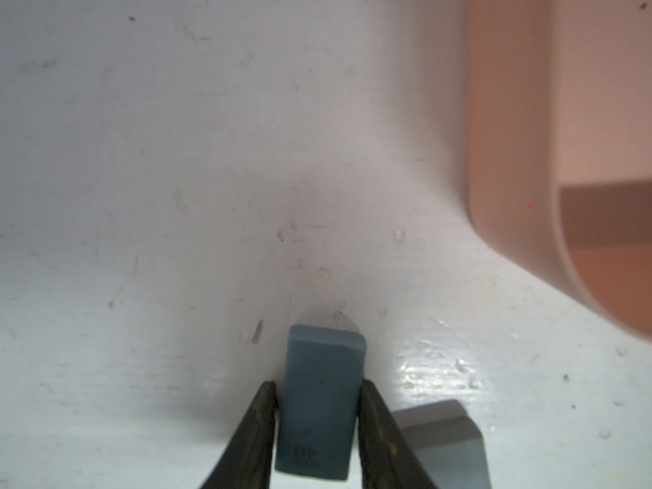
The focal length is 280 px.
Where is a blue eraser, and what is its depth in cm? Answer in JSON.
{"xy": [325, 353], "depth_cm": 8.6}
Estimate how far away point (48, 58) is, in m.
0.086
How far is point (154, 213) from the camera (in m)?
0.091
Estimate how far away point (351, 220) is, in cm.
8.9
